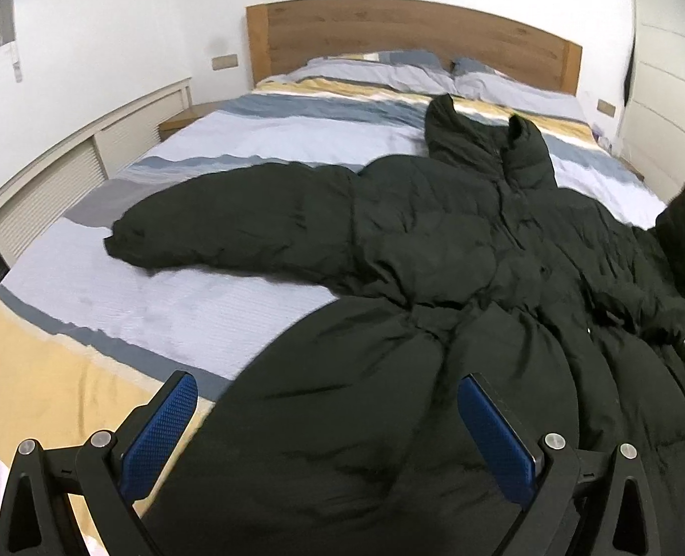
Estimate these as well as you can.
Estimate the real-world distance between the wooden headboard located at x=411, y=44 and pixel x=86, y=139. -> Approximately 61.2 inches.
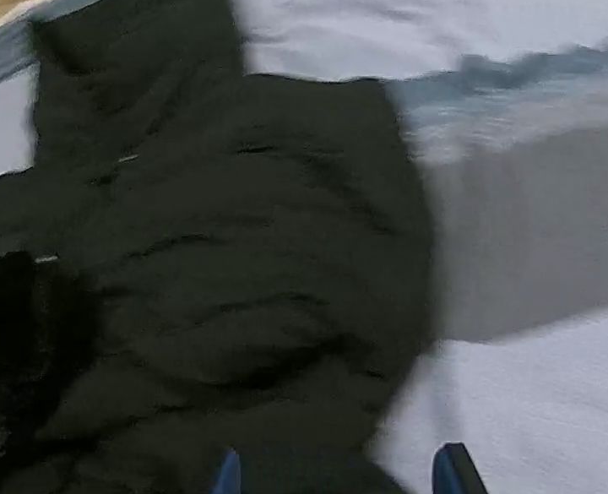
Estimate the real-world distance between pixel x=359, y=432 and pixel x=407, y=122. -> Approximately 10.5 inches.
